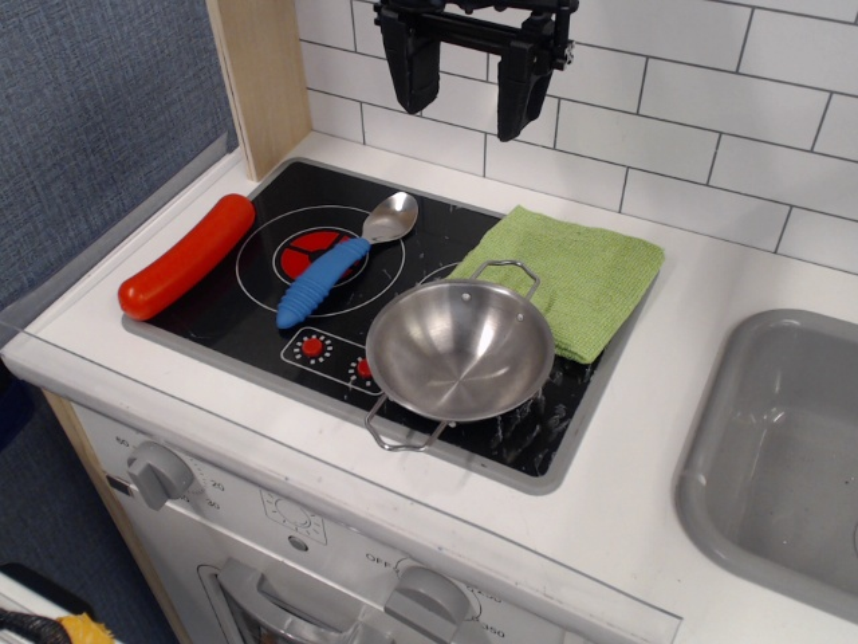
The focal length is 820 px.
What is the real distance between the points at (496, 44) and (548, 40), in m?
0.024
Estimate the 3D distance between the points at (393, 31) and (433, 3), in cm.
2.7
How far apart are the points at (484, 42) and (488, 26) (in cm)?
0.8
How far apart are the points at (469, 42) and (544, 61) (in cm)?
3.8
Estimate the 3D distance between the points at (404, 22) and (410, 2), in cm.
1.3
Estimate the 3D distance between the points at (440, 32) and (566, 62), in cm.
6.2
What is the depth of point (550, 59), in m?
0.355
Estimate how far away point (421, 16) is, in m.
0.379
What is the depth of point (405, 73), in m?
0.393
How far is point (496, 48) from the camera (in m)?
0.367
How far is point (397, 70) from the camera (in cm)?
39.5
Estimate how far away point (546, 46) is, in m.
0.353
